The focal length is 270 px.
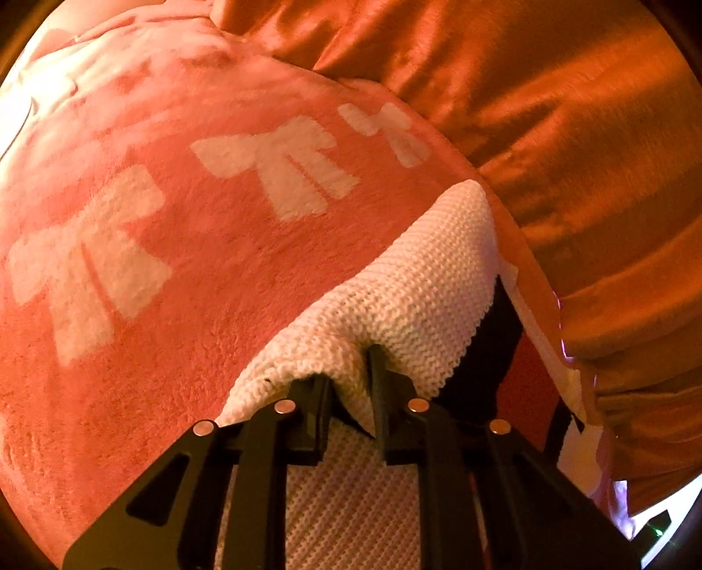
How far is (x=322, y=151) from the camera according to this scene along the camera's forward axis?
0.20 meters

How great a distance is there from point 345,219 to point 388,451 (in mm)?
148

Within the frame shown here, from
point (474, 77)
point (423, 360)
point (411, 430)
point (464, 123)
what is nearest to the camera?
point (411, 430)

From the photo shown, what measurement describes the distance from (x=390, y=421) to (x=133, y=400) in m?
0.11

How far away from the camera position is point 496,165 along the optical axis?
27.1cm

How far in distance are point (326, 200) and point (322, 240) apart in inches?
1.31

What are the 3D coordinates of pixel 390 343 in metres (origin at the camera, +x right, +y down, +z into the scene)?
(0.018, 0.025, 0.116)

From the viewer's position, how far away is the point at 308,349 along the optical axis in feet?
0.33

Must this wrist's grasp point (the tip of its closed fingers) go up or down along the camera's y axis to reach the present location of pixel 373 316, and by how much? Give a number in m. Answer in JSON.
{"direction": "up", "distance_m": 0.022}

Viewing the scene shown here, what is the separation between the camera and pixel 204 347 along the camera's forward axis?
0.11 m

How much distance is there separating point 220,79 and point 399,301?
24.6cm

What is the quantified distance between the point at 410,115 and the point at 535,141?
150 millimetres

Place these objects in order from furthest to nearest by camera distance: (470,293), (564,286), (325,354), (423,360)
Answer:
(564,286) → (470,293) → (423,360) → (325,354)

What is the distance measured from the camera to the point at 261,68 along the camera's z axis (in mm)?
203

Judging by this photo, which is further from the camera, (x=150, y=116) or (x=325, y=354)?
(x=150, y=116)

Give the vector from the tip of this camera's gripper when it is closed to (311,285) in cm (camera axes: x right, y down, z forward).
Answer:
(-2.0, -3.5, 1.9)

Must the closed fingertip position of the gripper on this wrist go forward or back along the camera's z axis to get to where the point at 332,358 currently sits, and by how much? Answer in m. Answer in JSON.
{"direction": "back", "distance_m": 0.033}

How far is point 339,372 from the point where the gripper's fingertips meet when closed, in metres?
0.04

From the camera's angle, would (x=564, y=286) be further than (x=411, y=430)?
Yes

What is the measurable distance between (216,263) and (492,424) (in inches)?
5.37

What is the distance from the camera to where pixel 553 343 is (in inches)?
11.12

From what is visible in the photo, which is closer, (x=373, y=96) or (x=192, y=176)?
(x=192, y=176)

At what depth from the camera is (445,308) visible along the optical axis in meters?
0.13

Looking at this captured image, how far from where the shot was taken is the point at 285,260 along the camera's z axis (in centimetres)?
14.7

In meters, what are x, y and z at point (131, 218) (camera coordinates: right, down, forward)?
(-0.117, -0.037, 0.108)

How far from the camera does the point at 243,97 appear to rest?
177 mm

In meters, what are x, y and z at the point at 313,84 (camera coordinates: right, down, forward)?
(-0.038, -0.215, 0.229)
